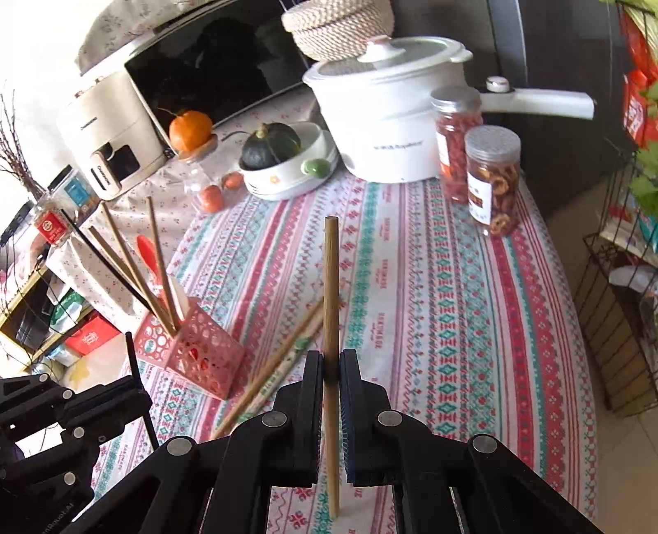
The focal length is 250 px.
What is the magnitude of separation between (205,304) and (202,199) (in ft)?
0.829

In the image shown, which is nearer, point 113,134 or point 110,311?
point 113,134

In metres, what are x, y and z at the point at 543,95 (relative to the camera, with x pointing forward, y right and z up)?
(0.297, 0.319, 0.269)

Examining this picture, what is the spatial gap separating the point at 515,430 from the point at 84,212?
3.184 ft

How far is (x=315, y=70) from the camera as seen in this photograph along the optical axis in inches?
14.82

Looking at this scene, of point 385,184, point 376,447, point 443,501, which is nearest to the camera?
point 443,501

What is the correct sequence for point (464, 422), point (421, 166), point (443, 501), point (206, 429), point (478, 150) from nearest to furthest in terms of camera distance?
point (443, 501), point (464, 422), point (478, 150), point (206, 429), point (421, 166)

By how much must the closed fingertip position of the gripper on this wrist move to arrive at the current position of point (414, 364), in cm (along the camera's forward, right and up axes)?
(13.6, 7.9, -4.7)

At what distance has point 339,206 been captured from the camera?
1.453 feet

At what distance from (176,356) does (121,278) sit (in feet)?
0.353

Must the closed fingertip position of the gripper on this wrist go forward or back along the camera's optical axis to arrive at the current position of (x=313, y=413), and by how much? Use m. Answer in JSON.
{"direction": "back", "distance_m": 0.050}

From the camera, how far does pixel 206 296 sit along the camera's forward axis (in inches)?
16.24

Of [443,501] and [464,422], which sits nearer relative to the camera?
[443,501]

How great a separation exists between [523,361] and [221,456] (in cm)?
26.3

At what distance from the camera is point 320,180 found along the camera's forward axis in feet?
1.556

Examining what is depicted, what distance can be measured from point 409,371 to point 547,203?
2.131 feet

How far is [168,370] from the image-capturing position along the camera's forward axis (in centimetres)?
23.3

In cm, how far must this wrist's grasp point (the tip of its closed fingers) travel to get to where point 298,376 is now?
18.1

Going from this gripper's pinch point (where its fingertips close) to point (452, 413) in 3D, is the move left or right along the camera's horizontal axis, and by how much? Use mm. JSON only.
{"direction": "right", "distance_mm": 104}

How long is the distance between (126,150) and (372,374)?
2.368 ft

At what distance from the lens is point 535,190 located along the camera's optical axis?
55.4 cm

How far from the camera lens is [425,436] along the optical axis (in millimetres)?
68

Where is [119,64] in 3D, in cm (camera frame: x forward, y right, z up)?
(52.2, -59.9, 60.1)

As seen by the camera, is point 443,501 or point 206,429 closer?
point 443,501

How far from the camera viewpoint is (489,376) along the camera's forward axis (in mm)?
231

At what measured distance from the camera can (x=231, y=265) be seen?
43.7cm

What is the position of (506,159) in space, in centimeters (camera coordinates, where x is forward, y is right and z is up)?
(23.7, 17.2, 11.4)
